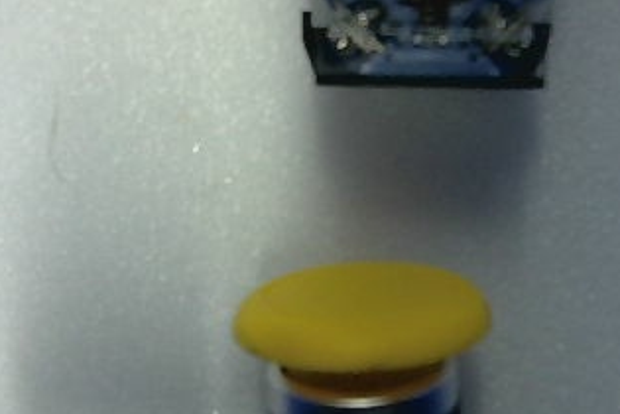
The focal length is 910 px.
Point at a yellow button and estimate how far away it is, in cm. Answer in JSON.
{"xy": [363, 314], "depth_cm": 13.9}
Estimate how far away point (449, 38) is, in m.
0.126
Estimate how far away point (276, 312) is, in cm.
14.3
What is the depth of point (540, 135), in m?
0.157
